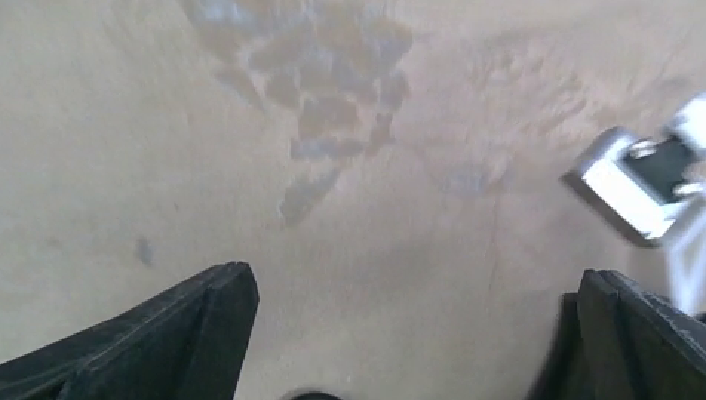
<question>For this image, determine the depth of the point at column 206, row 17. (Unit: centimeters) Digits only.</question>
<answer>27.9</answer>
<question>For this image, determine the depth of the point at column 71, row 300. (Unit: centimeters) Digits only.</question>
<answer>23.5</answer>
<question>For this image, determine the depth of the point at column 100, row 206. (Unit: centimeters) Digits only.</question>
<answer>24.6</answer>
<question>For this image, determine the depth of the point at column 506, row 15. (Unit: centimeters) Digits only.</question>
<answer>33.6</answer>
<question>For this image, determine the depth of the point at column 30, row 252. (Unit: centimeters) Digits only.</question>
<answer>23.5</answer>
